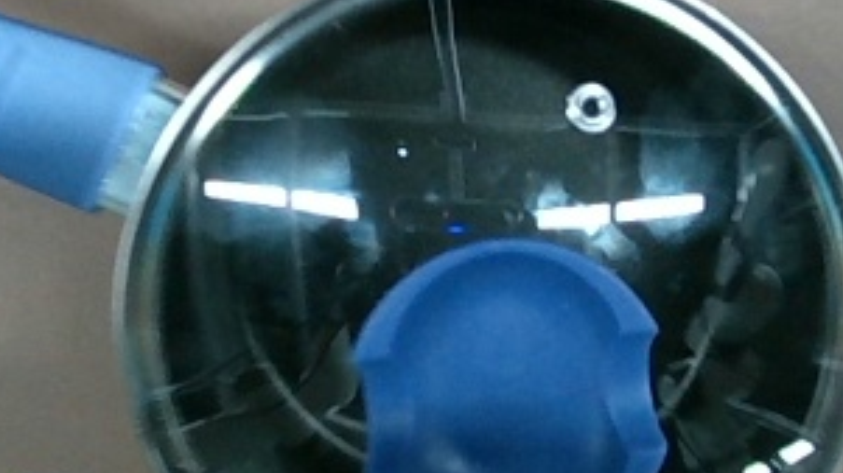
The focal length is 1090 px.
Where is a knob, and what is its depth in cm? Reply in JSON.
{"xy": [494, 404], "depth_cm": 20.0}
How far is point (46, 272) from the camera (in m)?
0.327
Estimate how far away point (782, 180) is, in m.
0.236
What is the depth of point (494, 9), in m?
0.232
